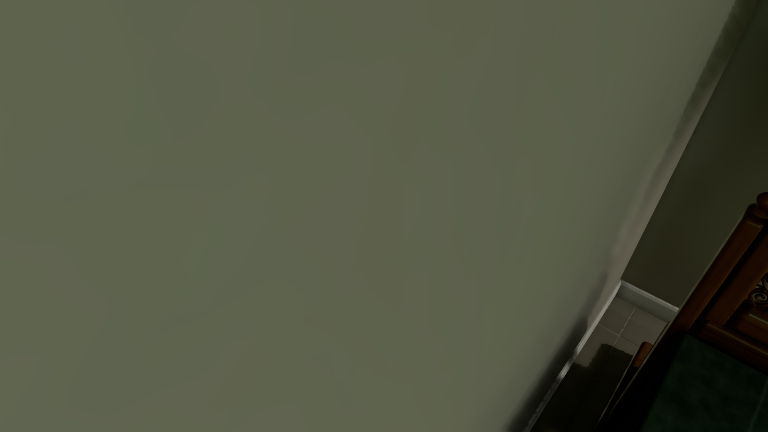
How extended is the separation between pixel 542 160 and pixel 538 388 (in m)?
1.223

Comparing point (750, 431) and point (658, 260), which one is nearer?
point (750, 431)

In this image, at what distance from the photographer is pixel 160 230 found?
152 mm

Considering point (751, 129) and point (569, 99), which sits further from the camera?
point (751, 129)

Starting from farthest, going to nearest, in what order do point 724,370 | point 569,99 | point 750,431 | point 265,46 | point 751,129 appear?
1. point 751,129
2. point 724,370
3. point 750,431
4. point 569,99
5. point 265,46

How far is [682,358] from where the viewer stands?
1.237 metres

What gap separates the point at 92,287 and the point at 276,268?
0.247 feet

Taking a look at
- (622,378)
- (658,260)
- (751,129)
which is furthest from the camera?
(658,260)

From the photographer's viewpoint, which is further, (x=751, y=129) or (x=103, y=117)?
(x=751, y=129)

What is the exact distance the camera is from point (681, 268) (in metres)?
2.023

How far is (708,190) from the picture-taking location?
1784mm

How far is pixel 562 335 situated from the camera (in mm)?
1319

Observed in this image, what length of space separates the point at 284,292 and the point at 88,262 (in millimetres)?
92

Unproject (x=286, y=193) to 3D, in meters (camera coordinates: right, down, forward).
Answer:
(-0.038, -0.009, 0.190)

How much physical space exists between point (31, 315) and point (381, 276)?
0.183 meters

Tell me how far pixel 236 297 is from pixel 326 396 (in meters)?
0.137

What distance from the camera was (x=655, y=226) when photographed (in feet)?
6.559

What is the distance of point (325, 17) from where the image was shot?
0.166 metres

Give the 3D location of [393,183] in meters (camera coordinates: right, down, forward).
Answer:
(0.005, -0.017, 0.251)

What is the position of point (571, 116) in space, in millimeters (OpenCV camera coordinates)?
(171, -91, 449)

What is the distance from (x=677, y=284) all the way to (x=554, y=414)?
0.770 m

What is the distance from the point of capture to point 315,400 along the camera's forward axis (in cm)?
29.5

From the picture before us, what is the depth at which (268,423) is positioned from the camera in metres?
0.262
